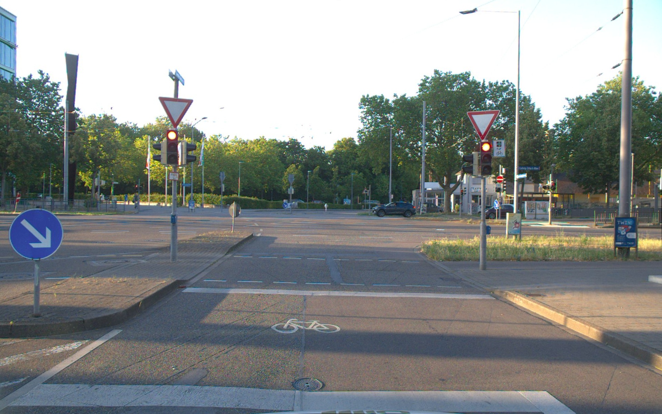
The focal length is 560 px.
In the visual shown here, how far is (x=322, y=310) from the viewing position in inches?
328

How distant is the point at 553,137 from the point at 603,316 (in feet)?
219

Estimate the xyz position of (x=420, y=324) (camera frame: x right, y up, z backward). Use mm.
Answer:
(1124, -1544, -7482)

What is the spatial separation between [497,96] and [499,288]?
197 feet

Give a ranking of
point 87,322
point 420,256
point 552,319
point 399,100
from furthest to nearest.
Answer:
point 399,100, point 420,256, point 552,319, point 87,322

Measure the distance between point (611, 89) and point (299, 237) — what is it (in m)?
62.6

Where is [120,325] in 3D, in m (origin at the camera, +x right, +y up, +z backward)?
(-2.74, -1.47, -7.09)

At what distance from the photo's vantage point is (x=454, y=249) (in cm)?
1813

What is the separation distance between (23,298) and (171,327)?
8.93 ft

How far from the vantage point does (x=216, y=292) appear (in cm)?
972

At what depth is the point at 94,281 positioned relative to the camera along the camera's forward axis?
9781 millimetres

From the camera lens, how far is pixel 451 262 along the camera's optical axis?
15.9 meters

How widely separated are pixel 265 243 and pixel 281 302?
1167 cm

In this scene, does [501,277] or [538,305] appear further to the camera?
[501,277]

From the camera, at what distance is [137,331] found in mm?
6752

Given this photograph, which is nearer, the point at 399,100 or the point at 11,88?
the point at 399,100

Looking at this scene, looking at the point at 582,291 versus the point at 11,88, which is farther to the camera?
the point at 11,88

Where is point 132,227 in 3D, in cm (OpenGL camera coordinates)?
(-1002, -110, -2736)

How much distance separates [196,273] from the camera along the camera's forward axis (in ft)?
39.5

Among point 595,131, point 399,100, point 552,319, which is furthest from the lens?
point 399,100

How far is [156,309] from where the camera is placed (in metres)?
8.11

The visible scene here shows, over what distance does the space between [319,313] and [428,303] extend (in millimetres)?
2080

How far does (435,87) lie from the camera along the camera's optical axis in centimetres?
6328
